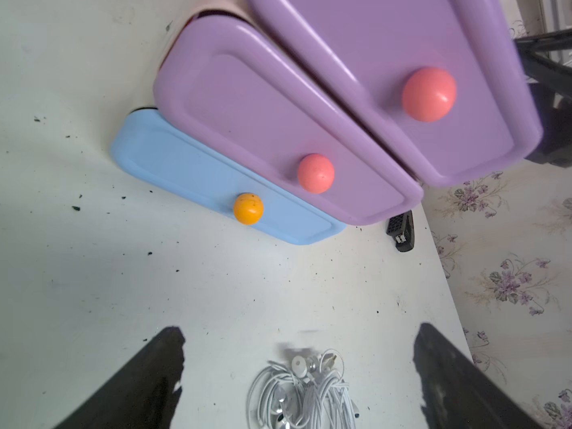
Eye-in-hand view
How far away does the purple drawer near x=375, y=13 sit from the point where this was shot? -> 114 millimeters.
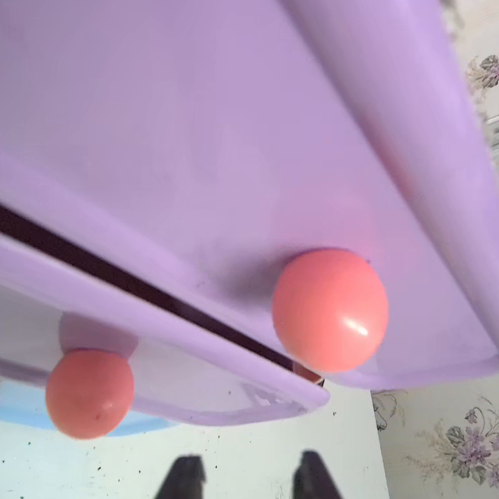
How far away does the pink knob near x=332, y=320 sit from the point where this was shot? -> 81 millimeters.
